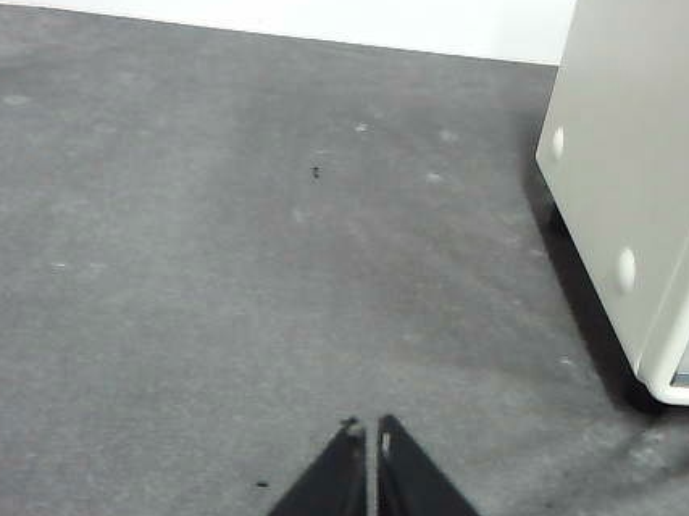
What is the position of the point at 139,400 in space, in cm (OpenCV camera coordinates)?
(-7.9, 5.5, 28.6)

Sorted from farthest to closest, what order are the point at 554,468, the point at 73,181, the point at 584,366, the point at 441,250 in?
the point at 73,181, the point at 441,250, the point at 584,366, the point at 554,468

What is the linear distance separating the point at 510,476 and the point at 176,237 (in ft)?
0.689

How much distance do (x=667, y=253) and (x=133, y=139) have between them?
0.344m

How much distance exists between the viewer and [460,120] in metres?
0.562

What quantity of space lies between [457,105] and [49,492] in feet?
1.439

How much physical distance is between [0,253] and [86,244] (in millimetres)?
38

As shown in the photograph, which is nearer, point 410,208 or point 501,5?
point 410,208

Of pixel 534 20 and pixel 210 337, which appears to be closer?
pixel 210 337

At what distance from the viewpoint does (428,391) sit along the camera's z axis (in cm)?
30.4

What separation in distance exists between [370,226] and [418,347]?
0.346 ft

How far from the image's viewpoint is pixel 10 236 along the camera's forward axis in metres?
0.373

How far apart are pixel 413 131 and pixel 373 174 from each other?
0.083m

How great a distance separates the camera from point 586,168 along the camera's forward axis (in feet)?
1.152

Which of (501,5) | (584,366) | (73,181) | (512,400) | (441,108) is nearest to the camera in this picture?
(512,400)

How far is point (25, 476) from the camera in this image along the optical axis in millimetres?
252

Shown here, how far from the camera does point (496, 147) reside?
52.5 centimetres

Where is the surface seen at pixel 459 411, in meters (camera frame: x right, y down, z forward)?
(0.046, 0.063, 0.294)

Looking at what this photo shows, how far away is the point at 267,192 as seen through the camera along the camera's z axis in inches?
17.22

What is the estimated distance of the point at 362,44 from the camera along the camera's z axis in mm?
699

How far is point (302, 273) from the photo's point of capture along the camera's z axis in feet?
1.207

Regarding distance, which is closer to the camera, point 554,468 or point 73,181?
point 554,468

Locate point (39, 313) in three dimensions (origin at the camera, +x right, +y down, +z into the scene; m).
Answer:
(-0.132, 0.024, 0.324)
